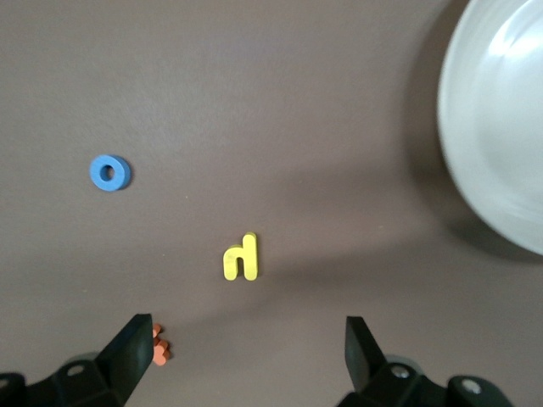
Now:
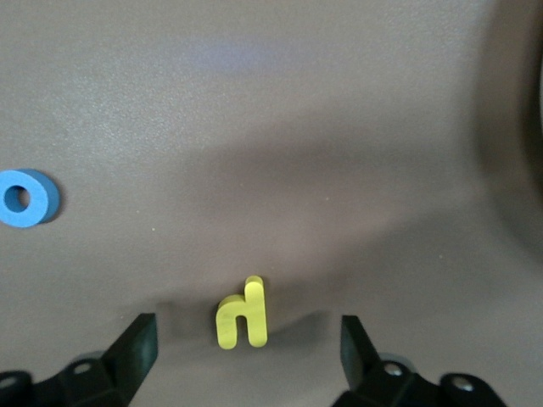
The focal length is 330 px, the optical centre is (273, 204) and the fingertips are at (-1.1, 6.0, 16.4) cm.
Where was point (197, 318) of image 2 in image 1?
[211, 257]
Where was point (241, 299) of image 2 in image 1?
[240, 246]
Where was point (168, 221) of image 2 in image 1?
[196, 192]
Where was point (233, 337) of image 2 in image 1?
[234, 271]
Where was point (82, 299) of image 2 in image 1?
[139, 241]
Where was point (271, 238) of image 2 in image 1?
[262, 207]
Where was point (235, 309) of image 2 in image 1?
[235, 252]
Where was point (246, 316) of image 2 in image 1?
[243, 258]
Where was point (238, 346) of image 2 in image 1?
[237, 278]
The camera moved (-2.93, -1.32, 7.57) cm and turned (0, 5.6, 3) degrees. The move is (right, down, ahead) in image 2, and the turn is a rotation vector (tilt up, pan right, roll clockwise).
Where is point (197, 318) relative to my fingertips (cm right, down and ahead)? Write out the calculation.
Same point in image 1: (211, 257)
Lens distortion: small
With the camera's turn undone = (211, 257) rotated by (0, -5.6, -3) degrees = (180, 262)
Shift in y = 262 - 318 = -56 px
Pixels from centre = 262 - 204 = 58 px
Depth = (focal length · move down - pixels from centre · move ahead) / shift = (330 · (-1.32) - 58 · 7.57) / (-56) = (-435.6 - 439.06) / (-56) = -874.66 / (-56) = 15.6 cm
Right of the camera = (x - centre x) · depth / focal length = (197 - 273) · 15.6 / 330 = -3.6 cm
Down from the camera = (y - centre y) · depth / focal length = (318 - 204) · 15.6 / 330 = 5.4 cm
From the fingertips = (right, down, depth) - fingertips = (-3.6, 5.4, 15.6) - (-1.1, 6.0, 16.4) = (-2.5, -0.6, -0.8) cm
Would the fingertips close on that exact spot? maybe
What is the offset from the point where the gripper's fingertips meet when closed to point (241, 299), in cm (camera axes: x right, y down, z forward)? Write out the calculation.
Same point in image 1: (240, 246)
Lens distortion: small
With the camera's turn undone = (240, 246) rotated by (0, -5.6, -3) degrees = (209, 249)
Shift in y = 249 - 299 = -50 px
Pixels from centre = 249 - 204 = 45 px
Depth = (focal length · move down - pixels from centre · move ahead) / shift = (330 · (-1.32) - 45 · 7.57) / (-50) = (-435.6 - 340.65) / (-50) = -776.25 / (-50) = 15.5 cm
Right of the camera = (x - centre x) · depth / focal length = (241 - 273) · 15.5 / 330 = -1.5 cm
Down from the camera = (y - centre y) · depth / focal length = (299 - 204) · 15.5 / 330 = 4.5 cm
From the fingertips = (right, down, depth) - fingertips = (-1.5, 4.5, 15.5) - (-1.1, 6.0, 16.4) = (-0.4, -1.5, -0.9) cm
Would the fingertips close on that exact spot? maybe
